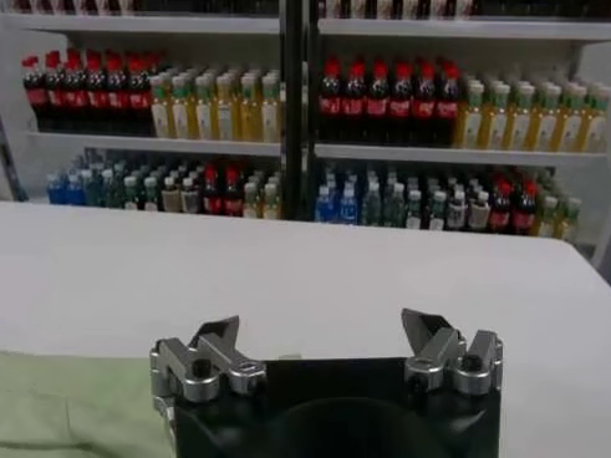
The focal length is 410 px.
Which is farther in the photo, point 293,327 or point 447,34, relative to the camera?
point 447,34

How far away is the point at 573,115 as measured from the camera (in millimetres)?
1198

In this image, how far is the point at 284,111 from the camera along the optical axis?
3.944 feet

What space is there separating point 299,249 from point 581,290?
0.360m

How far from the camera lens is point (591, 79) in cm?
143.2

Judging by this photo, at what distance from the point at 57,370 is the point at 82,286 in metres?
0.138

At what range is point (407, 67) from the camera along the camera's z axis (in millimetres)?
1221

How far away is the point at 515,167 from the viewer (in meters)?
1.454

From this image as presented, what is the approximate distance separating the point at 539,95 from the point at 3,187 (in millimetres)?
2596

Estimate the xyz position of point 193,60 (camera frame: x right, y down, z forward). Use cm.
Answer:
(-41.7, -62.8, 154.8)

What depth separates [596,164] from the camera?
122.3 centimetres

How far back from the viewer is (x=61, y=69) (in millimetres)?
1344

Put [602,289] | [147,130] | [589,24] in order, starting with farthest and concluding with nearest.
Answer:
1. [147,130]
2. [589,24]
3. [602,289]

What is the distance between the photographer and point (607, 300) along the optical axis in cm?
47.9

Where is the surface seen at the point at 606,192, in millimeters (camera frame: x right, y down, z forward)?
(939, -114, 1260)

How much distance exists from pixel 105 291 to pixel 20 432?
0.611 ft

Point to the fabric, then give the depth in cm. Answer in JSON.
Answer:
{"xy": [24, 406], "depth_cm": 33.9}

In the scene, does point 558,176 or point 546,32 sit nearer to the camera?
point 546,32
